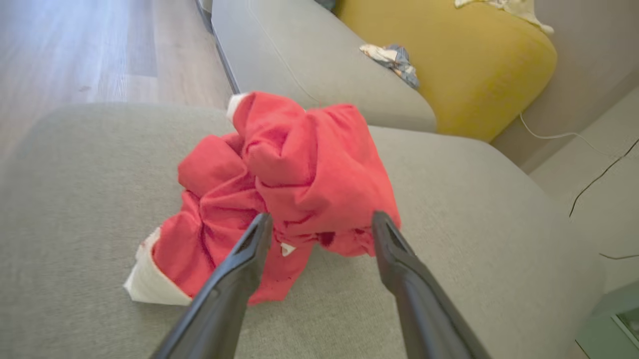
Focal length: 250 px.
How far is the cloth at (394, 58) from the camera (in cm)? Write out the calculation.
True size ≈ 9.7 cm
Opposite edges: (388, 67), (403, 47)
Size in the image = √((403 − 388)² + (67 − 47)²) = 25 px
Distance from the camera = focal length × true size ÷ size in the image = 250 × 9.7 ÷ 25 = 97.0 cm
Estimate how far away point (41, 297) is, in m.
0.174
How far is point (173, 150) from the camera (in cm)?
31.1
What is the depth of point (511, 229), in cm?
45.4
